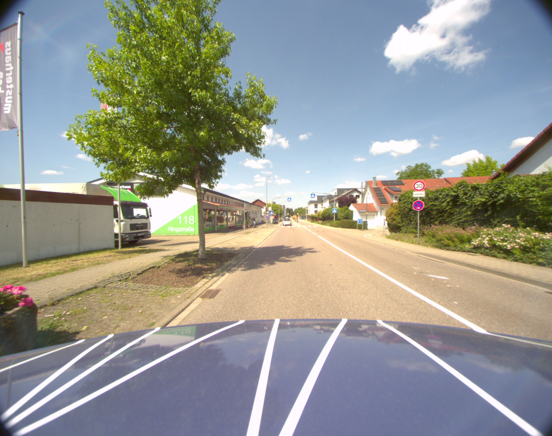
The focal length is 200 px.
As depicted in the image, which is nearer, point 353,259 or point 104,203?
point 353,259

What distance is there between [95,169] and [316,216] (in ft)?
178

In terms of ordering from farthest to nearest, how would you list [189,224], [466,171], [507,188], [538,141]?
1. [466,171]
2. [189,224]
3. [538,141]
4. [507,188]

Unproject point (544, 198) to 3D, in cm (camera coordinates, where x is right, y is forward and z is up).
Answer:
(858, 629, 62)

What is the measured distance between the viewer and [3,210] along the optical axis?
19.4 feet

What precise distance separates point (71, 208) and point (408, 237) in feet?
58.4

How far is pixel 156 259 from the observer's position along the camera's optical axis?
736cm

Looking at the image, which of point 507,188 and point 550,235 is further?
point 507,188

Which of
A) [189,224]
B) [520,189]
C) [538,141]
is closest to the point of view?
[520,189]

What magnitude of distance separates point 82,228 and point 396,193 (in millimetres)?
34459

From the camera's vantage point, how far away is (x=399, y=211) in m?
15.7

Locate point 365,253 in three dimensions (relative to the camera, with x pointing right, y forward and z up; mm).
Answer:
(4247, 9413, -1682)

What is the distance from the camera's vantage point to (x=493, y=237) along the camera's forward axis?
7232mm

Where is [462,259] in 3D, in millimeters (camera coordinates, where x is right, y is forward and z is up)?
(7160, 7557, -1599)

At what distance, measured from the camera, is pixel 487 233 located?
783 centimetres

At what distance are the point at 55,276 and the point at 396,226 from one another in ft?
61.7

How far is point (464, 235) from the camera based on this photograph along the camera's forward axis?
28.6ft

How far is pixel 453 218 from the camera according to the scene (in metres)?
10.6

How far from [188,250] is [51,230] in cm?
469

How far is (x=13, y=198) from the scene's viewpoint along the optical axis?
610 centimetres

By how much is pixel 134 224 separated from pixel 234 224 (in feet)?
67.2

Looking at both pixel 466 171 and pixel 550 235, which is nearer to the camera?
pixel 550 235

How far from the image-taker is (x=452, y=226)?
32.9 feet
